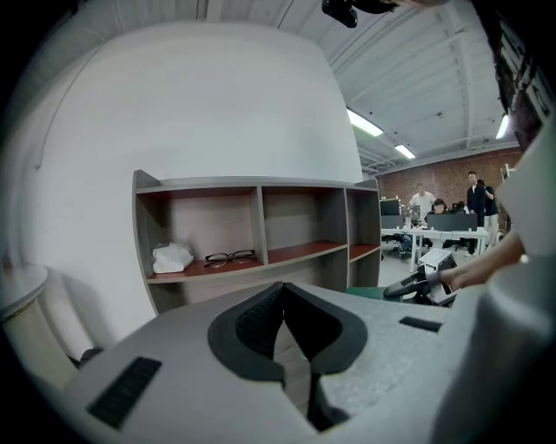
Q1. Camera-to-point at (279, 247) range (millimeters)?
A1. Around 479 millimetres.

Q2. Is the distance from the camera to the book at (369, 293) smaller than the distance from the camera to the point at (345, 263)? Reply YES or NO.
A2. YES.

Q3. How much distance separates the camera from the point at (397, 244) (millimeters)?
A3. Around 2873 millimetres.

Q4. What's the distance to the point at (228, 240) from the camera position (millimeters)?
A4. Around 409 millimetres.

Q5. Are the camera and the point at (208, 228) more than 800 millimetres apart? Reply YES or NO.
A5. NO.

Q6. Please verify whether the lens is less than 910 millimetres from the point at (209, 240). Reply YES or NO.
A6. YES.

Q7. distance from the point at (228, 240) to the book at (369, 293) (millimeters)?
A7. Around 445 millimetres.

